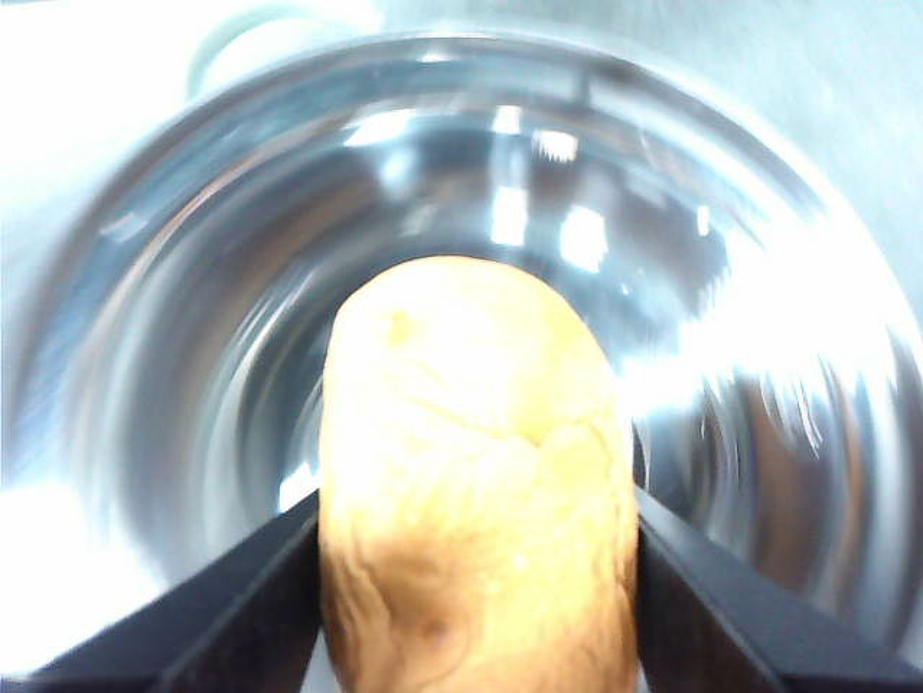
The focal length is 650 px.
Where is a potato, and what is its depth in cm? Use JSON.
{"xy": [479, 513], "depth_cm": 9.2}
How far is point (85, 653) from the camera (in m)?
0.071
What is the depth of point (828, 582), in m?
0.167
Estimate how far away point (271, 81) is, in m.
0.191
